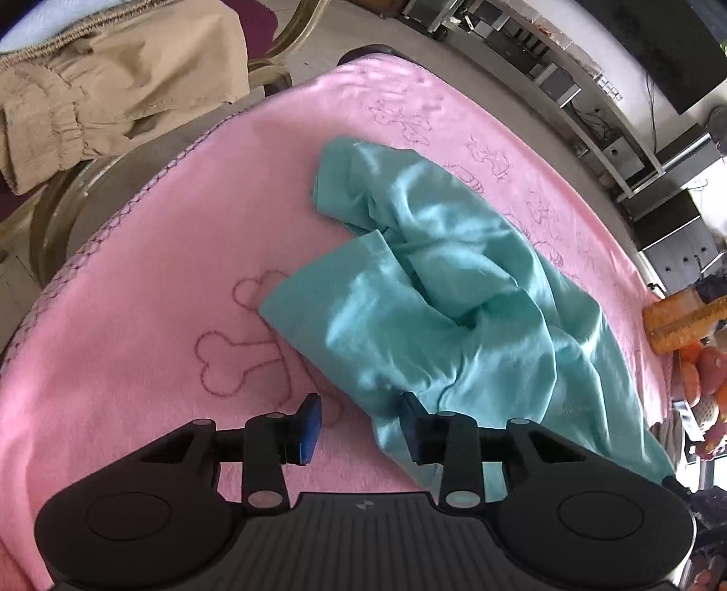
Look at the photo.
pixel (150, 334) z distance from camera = 14cm
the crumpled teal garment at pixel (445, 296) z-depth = 17cm
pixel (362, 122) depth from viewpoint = 26cm
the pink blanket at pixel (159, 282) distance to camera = 15cm
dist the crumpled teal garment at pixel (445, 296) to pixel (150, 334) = 15cm
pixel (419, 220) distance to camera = 19cm
